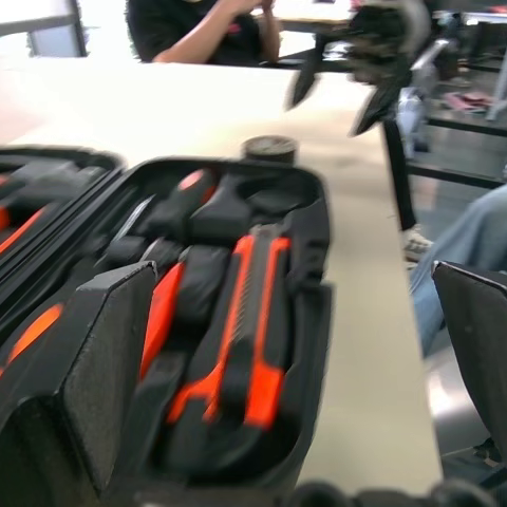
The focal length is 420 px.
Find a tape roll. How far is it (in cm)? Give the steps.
Pixel: (267, 148)
Opposite edges: (244, 145), (296, 151)
Apparent span = √((296 - 244)² + (151 - 145)²) = 52 px
Physical span ≈ 4.7 cm
Depth = focal length · physical span / apparent span = 420 · 4.7 / 52 = 38.0 cm
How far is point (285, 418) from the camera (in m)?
0.141
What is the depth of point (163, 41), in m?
1.021
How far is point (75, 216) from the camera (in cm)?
23.6
